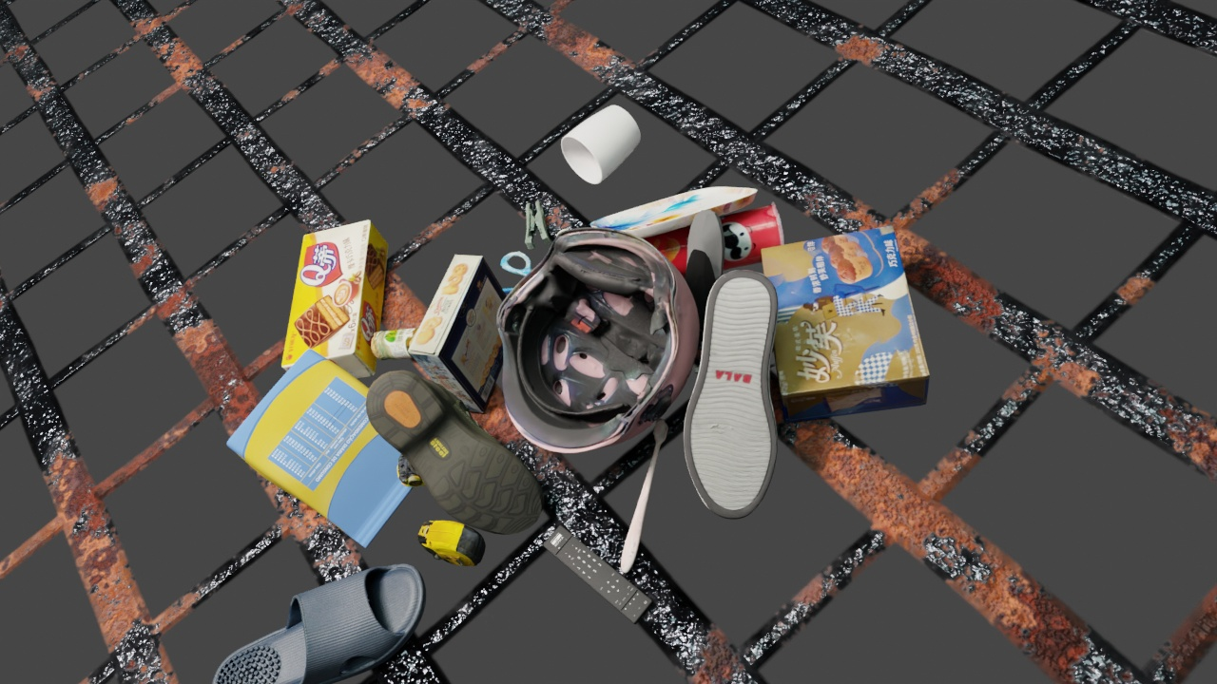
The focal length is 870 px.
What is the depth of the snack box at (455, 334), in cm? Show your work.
Edge pixels: (472, 255), (472, 412)
Real span across the view ~ 19.2 cm
Span in the image = 412 - 255 = 157 px
Distance from the camera = focal length * real span / span in the image = 870 * 19.2 / 157 = 106.4 cm
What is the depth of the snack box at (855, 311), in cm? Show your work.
Edge pixels: (829, 235), (859, 412)
Real span across the view ~ 20.4 cm
Span in the image = sqrt((859 - 829)**2 + (412 - 235)**2) = 180 px
Distance from the camera = focal length * real span / span in the image = 870 * 20.4 / 180 = 98.6 cm
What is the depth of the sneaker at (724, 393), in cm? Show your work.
Edge pixels: (732, 271), (732, 518)
Real span across the view ~ 27.1 cm
Span in the image = 518 - 271 = 247 px
Distance from the camera = focal length * real span / span in the image = 870 * 27.1 / 247 = 95.5 cm
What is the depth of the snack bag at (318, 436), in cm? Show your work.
Edge pixels: (266, 394), (403, 500)
Real span across the view ~ 21.2 cm
Span in the image = sqrt((403 - 266)**2 + (500 - 394)**2) = 173 px
Distance from the camera = focal length * real span / span in the image = 870 * 21.2 / 173 = 106.6 cm
